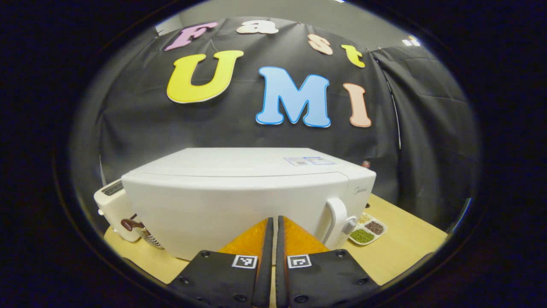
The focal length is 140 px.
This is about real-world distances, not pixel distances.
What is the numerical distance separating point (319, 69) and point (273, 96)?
35.7 cm

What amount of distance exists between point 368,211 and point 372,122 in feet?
1.983

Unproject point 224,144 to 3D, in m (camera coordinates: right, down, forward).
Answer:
(-0.193, -0.052, 0.505)

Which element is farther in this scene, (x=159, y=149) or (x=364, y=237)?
(x=159, y=149)

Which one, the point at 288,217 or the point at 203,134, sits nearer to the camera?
the point at 288,217

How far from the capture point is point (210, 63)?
1.402ft

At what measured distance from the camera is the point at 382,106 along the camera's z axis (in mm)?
692

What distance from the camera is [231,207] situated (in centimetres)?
14.3

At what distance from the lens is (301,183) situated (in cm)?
15.9

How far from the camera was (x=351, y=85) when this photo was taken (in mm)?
629

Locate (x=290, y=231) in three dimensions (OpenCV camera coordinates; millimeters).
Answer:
(16, 80, 110)

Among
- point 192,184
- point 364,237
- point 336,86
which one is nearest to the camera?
point 192,184

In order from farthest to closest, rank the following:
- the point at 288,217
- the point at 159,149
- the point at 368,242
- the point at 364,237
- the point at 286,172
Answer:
the point at 159,149 → the point at 364,237 → the point at 368,242 → the point at 286,172 → the point at 288,217

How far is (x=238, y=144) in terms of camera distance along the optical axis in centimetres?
52.1

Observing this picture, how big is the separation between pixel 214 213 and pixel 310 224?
134mm

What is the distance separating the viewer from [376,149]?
0.684 metres

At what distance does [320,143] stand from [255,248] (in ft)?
1.952

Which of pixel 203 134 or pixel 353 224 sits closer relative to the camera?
pixel 353 224

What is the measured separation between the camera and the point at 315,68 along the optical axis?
560 mm

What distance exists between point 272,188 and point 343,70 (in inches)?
35.68

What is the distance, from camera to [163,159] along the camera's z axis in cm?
21.6

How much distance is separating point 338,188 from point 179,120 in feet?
1.865

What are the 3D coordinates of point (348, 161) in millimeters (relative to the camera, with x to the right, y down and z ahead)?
(398, 27, 651)
